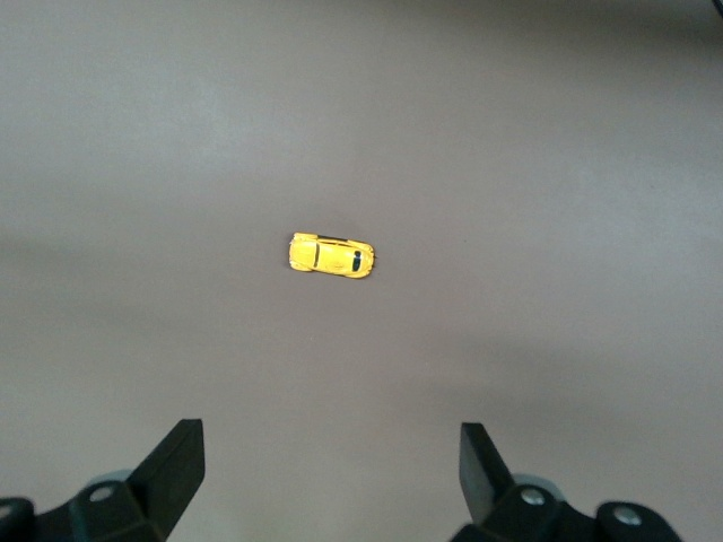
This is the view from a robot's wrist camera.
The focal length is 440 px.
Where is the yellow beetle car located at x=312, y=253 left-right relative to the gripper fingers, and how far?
Something like 0.050 m left.
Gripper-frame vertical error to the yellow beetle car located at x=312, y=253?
You need 0.039 m up.
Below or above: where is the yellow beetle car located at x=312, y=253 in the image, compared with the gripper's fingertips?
In the image, the yellow beetle car located at x=312, y=253 is above the gripper's fingertips.
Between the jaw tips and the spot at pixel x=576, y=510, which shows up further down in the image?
The spot at pixel x=576, y=510 is further down in the image.
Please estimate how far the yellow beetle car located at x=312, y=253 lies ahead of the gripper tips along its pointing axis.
0.384 m in the pointing direction.
